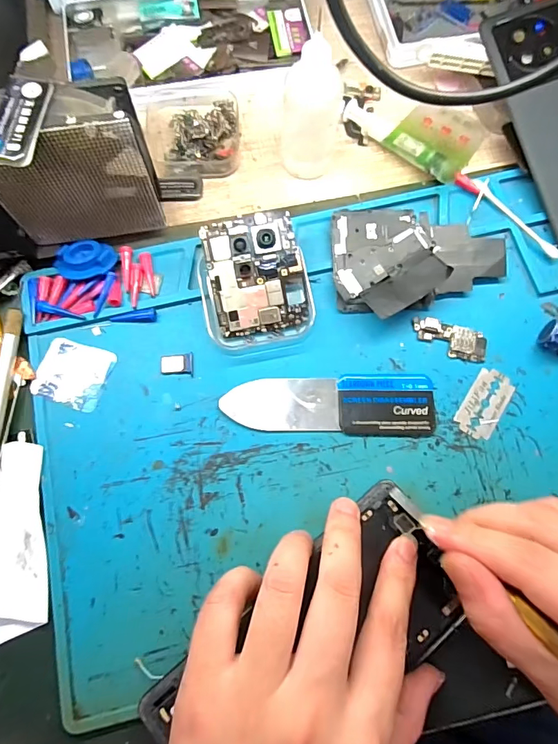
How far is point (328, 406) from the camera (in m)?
0.240
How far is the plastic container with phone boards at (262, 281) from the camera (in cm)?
24.8
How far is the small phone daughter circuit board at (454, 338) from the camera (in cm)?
25.3
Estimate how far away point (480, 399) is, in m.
0.241
